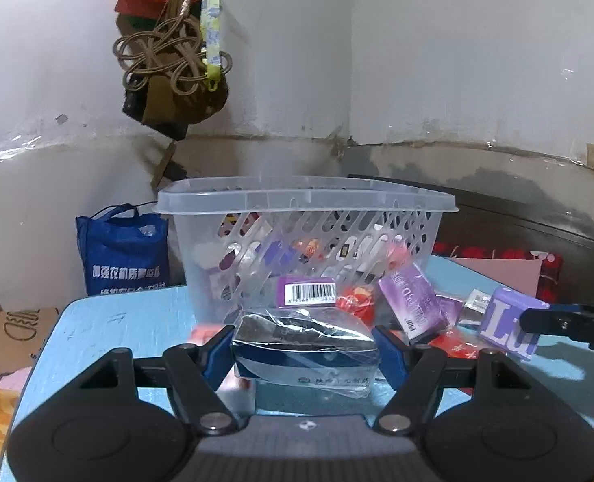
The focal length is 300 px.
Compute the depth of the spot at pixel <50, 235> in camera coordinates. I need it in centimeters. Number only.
64.4
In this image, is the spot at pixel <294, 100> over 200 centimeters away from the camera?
no
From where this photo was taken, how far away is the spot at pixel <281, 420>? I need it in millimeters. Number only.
58
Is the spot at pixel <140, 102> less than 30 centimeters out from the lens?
no
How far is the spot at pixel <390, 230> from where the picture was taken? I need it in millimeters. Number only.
264
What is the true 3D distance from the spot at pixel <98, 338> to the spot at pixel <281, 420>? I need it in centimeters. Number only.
26.7
